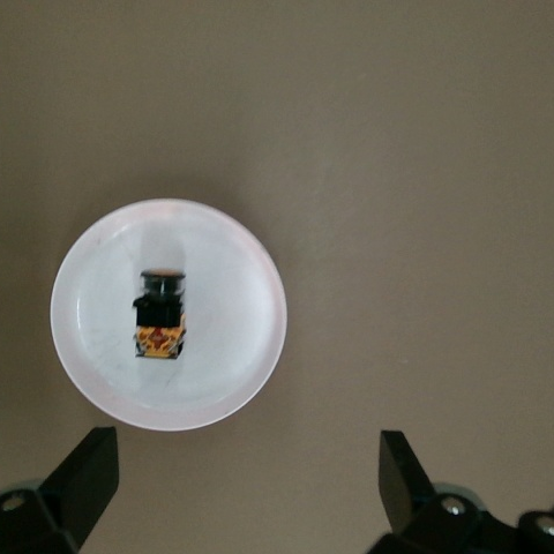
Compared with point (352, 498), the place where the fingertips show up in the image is higher.
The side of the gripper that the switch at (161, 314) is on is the left.
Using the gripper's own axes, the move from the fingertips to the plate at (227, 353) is 32 mm left, 25 mm down and 201 mm forward.
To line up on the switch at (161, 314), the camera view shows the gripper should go up.
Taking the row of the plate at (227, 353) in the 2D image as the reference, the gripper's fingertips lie below it.
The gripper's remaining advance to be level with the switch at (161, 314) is 180 mm.
